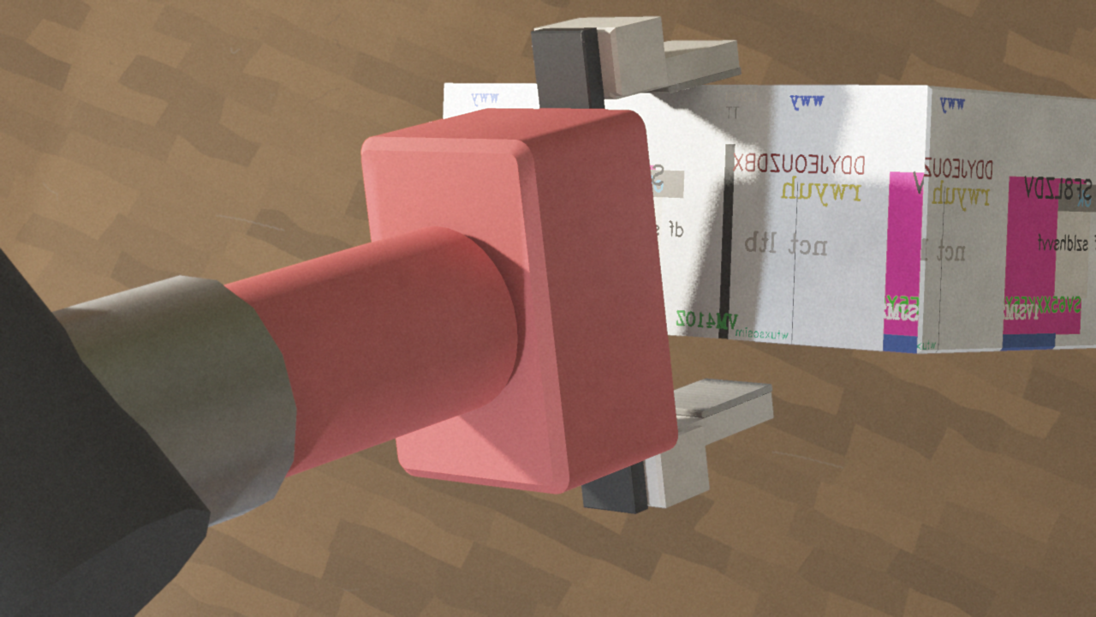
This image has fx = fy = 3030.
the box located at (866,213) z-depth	74.3cm
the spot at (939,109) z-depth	73.4cm
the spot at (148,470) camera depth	60.5cm
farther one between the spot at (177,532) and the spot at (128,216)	the spot at (128,216)
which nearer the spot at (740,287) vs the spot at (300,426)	the spot at (300,426)
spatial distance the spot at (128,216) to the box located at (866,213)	108.1cm
